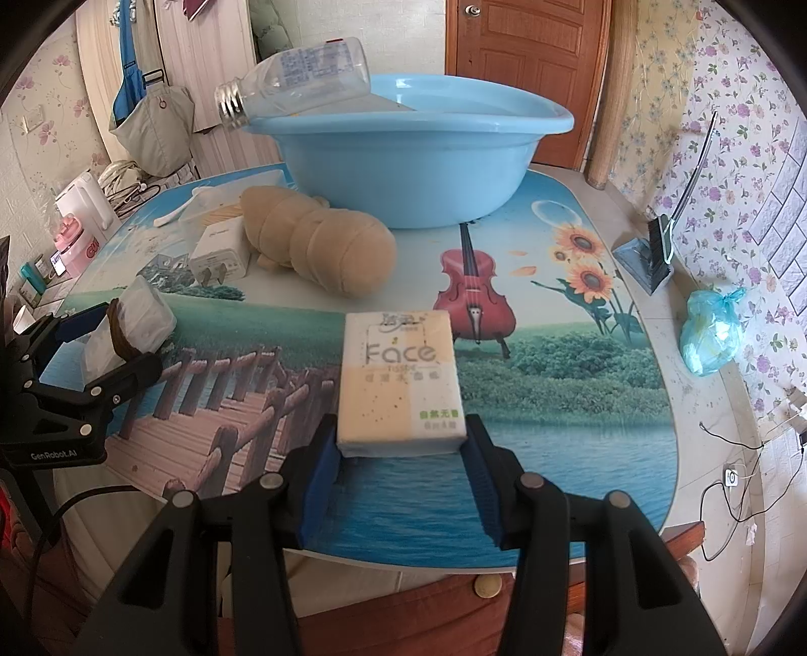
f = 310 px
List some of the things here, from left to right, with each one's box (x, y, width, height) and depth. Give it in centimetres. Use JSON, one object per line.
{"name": "white small box", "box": [188, 216, 62, 69], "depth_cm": 16.5}
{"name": "beige plush toy", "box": [240, 186, 156, 111], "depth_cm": 13.3}
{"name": "light blue plastic basin", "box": [246, 74, 327, 154], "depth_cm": 13.4}
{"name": "white small box", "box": [337, 310, 129, 147], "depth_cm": 11.0}
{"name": "gray dustpan", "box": [612, 112, 107, 183], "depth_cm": 94.4}

